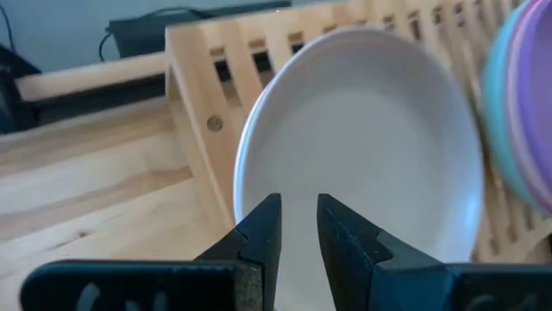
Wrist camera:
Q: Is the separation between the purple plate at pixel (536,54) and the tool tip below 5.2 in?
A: Nope.
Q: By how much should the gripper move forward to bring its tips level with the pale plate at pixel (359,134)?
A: 3.2 in.
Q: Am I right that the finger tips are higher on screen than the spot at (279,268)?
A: Yep.
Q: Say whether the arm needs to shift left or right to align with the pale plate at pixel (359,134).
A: Right.
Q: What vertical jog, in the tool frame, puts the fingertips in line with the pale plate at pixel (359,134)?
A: 0.3 in up.
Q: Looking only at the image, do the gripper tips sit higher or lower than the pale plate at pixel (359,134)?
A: Lower.
